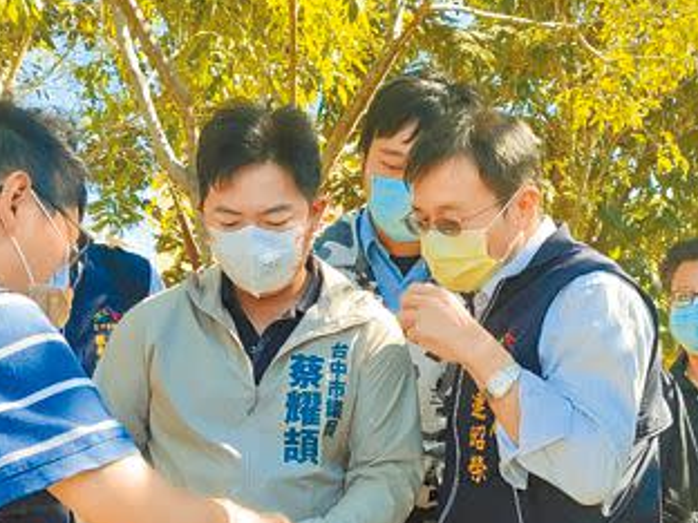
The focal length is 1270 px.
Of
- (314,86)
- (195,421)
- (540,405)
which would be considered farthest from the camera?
(314,86)

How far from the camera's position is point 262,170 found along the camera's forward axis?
2945 millimetres

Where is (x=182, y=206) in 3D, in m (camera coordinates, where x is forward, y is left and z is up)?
(6.46, 0.84, 0.27)

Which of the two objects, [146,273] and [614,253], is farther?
[614,253]

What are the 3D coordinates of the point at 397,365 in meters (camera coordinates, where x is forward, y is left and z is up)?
(2.95, -0.11, -0.24)

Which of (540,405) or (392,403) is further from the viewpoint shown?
(392,403)

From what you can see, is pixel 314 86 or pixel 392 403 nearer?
pixel 392 403

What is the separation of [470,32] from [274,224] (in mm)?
9676

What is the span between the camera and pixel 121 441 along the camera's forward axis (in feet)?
5.52

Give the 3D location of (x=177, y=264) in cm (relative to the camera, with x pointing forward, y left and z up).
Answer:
(1218, 164, -4)

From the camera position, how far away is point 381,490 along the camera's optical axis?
2758 mm

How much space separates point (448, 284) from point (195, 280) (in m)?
0.62

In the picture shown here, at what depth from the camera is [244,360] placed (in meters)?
2.88

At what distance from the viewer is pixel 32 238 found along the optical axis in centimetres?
190

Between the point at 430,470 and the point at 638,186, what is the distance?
13.1 m

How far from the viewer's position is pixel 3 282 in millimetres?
1900

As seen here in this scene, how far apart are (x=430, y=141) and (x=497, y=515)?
82 cm

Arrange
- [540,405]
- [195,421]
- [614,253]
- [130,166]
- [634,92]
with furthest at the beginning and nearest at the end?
[614,253] > [130,166] > [634,92] > [195,421] > [540,405]

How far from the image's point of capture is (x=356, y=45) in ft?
21.0

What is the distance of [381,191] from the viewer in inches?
143

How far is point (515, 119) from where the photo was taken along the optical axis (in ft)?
9.17

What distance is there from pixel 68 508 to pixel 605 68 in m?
7.11

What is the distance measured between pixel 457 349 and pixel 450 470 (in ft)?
1.15
